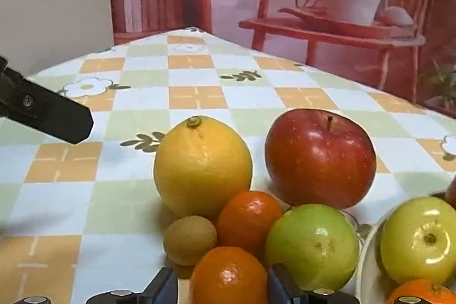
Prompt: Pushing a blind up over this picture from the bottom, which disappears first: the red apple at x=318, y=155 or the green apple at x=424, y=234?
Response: The green apple.

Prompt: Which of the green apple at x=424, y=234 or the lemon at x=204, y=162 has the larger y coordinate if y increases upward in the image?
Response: The lemon.

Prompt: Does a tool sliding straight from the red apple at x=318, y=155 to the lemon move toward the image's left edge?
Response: Yes.

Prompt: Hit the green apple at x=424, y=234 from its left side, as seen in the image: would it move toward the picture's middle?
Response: No.

